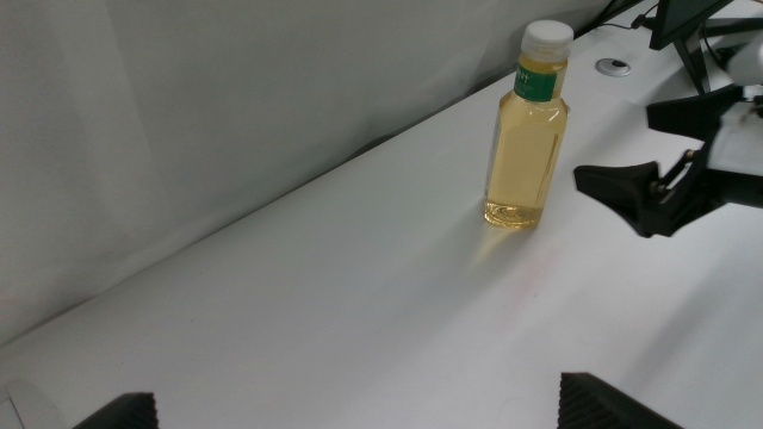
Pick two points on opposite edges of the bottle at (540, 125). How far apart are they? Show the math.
Real size ≈ 5.7 cm
Endpoints: (497, 118), (564, 130)
Size in pixels = √((564 - 497)² + (130 - 118)²) = 68 px
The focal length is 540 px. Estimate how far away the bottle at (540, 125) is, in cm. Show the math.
Distance from the camera = focal length × real size / size in pixels = 540 × 5.7 / 68 = 45.3 cm
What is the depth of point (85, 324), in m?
0.463
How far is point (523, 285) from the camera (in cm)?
46.3
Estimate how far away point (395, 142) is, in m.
0.586
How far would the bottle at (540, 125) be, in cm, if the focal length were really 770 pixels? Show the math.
Distance from the camera = focal length × real size / size in pixels = 770 × 5.7 / 68 = 64.5 cm
